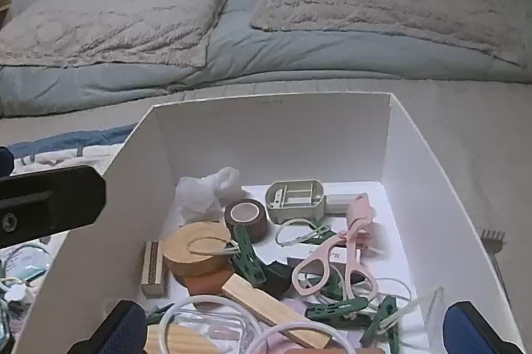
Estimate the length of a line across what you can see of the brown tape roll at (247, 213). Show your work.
Physical size ≈ 4.9 cm
Opposite edges: (226, 206), (267, 228)
Size in pixels = √((267 - 226)² + (228 - 206)²) = 47 px
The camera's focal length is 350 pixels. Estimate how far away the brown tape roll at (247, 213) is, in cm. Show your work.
Depth = focal length × physical size / size in pixels = 350 × 4.9 / 47 = 36.5 cm
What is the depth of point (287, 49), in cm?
72.1
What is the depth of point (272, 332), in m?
0.250
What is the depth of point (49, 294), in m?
0.171
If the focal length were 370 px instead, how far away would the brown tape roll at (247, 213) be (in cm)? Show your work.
Depth = focal length × physical size / size in pixels = 370 × 4.9 / 47 = 38.6 cm
